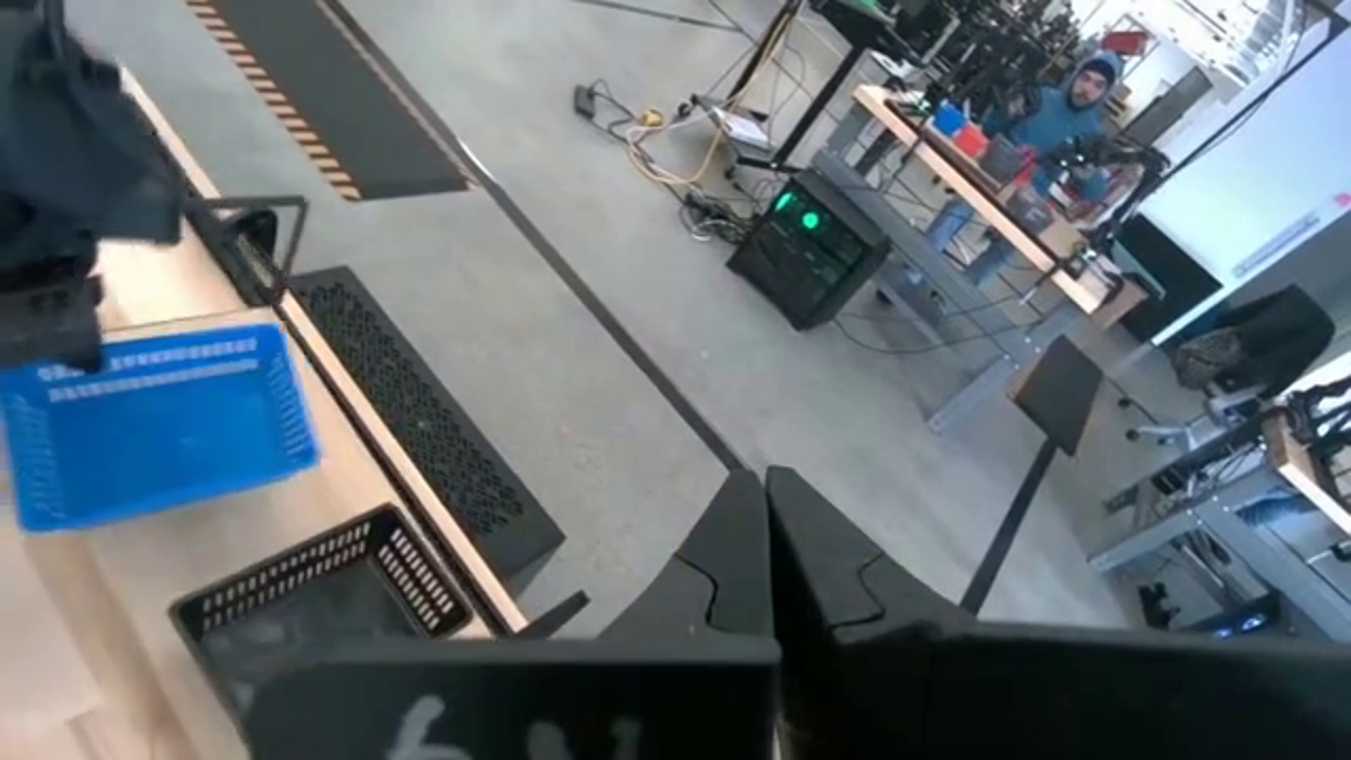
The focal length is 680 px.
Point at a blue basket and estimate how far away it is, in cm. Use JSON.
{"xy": [148, 435], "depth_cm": 46.0}
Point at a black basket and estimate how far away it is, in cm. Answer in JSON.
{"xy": [353, 587], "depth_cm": 53.4}
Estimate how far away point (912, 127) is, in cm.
273.0
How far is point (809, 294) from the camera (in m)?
2.967
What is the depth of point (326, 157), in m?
2.204
